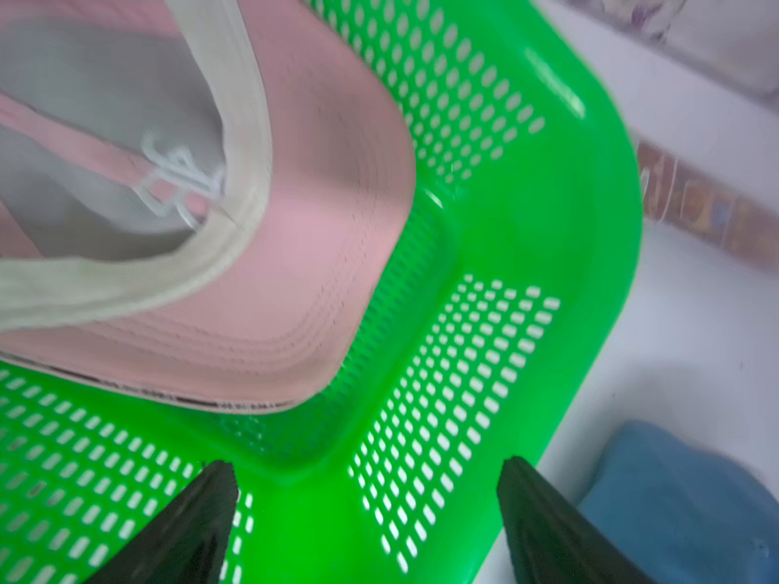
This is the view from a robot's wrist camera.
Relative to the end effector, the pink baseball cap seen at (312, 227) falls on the left.
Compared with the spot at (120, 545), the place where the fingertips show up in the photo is higher.
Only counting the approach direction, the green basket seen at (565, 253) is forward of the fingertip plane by 8.1 cm.
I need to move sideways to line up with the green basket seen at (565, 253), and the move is 9.1 cm to the right.
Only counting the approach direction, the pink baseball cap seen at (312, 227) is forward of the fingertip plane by 10.6 cm.
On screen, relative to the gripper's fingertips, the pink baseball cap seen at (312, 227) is higher.
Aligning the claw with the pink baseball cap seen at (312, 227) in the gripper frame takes 3.0 cm to the left and 3.7 cm up.
